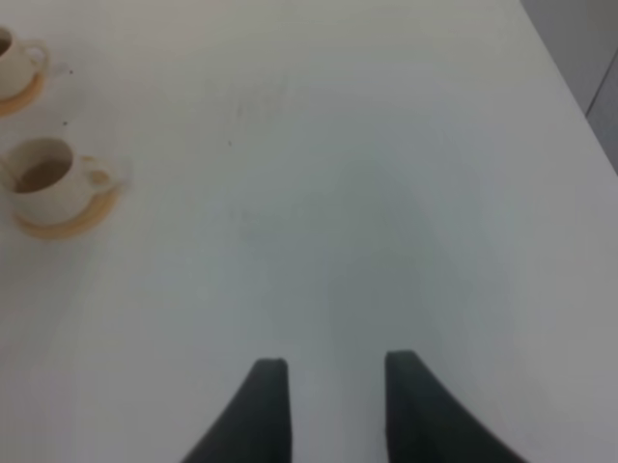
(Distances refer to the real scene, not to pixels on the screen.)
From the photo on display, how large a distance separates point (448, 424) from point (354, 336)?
22.1 cm

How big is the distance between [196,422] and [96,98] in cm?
25.5

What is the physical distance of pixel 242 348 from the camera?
306 mm

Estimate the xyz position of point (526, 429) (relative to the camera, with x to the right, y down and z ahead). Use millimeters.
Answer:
(103, 91, 275)

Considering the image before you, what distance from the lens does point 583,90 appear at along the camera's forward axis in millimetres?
497

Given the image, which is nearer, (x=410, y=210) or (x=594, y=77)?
(x=410, y=210)

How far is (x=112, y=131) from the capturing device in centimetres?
40.4

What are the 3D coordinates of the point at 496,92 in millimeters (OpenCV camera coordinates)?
(131, -99, 404)

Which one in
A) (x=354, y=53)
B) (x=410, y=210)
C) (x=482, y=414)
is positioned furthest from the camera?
(x=354, y=53)

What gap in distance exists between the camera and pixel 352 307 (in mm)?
316

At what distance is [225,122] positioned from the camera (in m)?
0.402

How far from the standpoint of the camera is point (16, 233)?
0.357 m

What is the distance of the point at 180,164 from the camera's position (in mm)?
383

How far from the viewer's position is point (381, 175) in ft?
1.204

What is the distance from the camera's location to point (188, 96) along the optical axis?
1.376 feet

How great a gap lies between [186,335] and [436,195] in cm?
16.9

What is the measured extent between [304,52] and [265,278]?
7.76 inches

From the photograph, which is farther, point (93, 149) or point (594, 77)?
point (594, 77)

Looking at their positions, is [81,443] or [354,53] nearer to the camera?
[81,443]

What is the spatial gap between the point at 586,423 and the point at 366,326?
0.112m

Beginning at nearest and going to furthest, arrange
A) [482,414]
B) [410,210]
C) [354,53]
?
1. [482,414]
2. [410,210]
3. [354,53]

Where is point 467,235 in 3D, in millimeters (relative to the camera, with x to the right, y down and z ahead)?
(94, 0, 338)

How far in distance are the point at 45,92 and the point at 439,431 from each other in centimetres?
42.8
